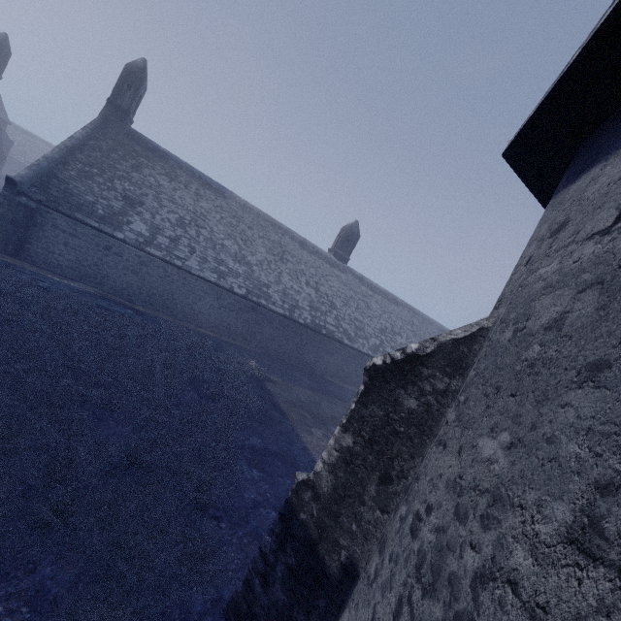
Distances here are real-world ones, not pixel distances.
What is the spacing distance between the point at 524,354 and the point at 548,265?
36.9 inches

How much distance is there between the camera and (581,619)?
1026 millimetres

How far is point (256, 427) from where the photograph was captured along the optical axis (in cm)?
1009

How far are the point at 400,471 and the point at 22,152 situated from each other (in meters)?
86.6

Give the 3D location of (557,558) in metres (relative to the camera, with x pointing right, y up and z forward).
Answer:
(0.97, -0.97, 1.22)

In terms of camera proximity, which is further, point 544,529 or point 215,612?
point 215,612

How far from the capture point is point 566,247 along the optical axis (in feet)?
8.28

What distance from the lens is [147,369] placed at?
905cm

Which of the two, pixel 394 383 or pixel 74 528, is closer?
pixel 394 383

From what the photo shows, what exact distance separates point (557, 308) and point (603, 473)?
1.30m

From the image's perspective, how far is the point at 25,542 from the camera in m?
3.84

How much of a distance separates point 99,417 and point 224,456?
289cm

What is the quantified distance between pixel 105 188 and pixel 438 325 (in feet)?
109

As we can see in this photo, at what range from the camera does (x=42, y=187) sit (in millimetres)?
14539

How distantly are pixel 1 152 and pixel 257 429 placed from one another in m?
44.5

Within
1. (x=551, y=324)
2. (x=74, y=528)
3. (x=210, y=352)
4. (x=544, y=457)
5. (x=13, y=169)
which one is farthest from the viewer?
(x=13, y=169)

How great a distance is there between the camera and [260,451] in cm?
880

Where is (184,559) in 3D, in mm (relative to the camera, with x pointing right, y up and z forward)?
(-1728, -3422, 4270)

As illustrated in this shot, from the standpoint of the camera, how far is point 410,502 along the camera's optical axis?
299 cm

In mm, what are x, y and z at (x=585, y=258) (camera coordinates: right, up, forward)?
(1905, 360, 2150)

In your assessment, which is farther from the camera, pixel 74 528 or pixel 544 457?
pixel 74 528

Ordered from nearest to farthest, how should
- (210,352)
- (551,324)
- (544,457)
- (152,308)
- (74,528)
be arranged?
(544,457) → (551,324) → (74,528) → (210,352) → (152,308)

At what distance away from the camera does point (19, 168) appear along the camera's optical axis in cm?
5928
